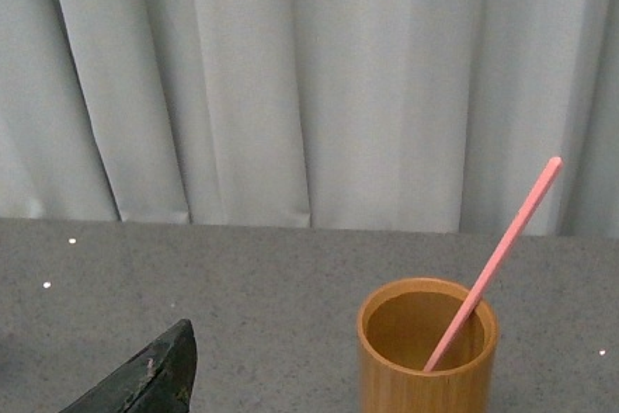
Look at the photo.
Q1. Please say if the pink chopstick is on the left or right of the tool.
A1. right

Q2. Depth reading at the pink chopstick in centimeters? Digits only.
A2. 31.3

